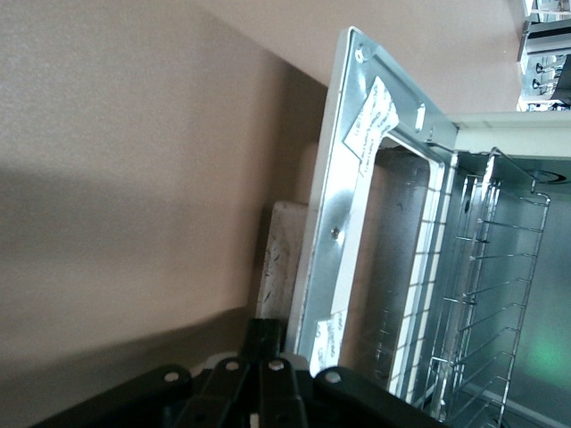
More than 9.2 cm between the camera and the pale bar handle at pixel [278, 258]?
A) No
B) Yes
B
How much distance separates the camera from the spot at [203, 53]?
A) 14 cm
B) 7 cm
A
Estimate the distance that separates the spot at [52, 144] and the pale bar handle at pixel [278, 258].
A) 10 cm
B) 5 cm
A
